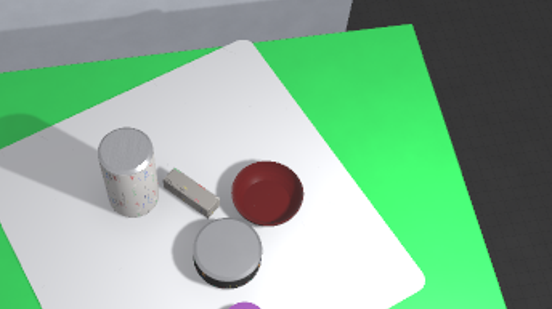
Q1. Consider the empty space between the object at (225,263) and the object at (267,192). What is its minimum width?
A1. 0.3 in.

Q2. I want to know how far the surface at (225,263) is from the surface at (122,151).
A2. 7.2 in.

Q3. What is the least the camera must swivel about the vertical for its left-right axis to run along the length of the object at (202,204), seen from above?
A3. 36°.

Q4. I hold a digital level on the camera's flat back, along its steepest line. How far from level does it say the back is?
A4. 30°.

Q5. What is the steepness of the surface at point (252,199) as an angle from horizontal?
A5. 1°.

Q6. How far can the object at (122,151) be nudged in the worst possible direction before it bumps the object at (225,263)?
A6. 2.9 in.

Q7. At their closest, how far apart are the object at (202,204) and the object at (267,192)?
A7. 0.6 in.

